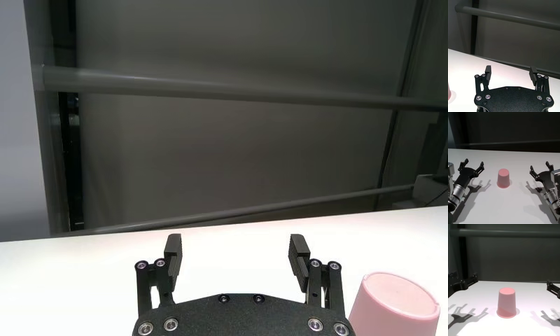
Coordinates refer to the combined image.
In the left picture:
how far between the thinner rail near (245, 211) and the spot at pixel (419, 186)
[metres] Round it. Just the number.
0.82

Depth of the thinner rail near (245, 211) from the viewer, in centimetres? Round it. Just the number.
84

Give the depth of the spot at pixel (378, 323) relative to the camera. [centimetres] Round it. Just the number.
20

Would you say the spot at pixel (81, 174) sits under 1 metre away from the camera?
yep

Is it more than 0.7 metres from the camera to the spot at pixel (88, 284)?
nope

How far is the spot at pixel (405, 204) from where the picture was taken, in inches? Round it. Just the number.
44

